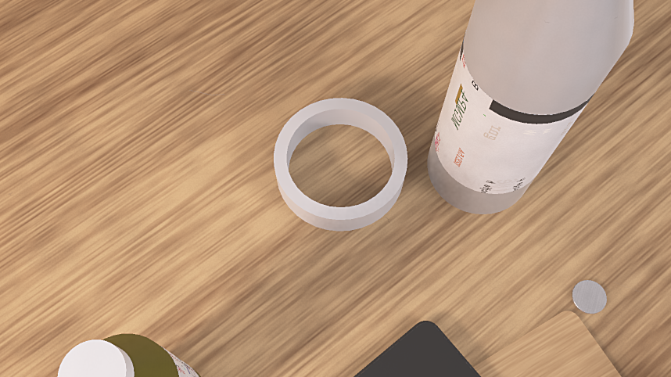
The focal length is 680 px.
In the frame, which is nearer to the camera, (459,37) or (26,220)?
(26,220)

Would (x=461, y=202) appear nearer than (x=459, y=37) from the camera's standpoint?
Yes

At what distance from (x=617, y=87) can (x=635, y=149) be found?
54 mm

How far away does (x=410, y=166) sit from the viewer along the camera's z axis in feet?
1.656

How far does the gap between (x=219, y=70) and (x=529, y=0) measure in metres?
0.292

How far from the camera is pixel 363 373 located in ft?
1.439

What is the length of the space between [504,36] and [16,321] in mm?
363

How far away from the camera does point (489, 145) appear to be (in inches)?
15.57

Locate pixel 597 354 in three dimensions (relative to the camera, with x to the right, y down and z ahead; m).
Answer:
(0.173, 0.110, 0.452)

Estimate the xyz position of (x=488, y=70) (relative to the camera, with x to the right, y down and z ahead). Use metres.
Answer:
(0.076, -0.059, 0.341)

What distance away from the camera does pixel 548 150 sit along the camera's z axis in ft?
1.326

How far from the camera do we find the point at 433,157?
47.6 cm

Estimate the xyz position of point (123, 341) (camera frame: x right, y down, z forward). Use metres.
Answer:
(-0.104, 0.076, 0.338)

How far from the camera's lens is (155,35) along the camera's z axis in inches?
21.52

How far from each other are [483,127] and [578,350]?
0.176 m

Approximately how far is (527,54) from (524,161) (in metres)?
0.105

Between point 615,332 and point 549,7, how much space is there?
0.843ft

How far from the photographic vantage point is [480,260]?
478 mm

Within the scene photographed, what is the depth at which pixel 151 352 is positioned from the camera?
0.340 meters

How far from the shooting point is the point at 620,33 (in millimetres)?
312
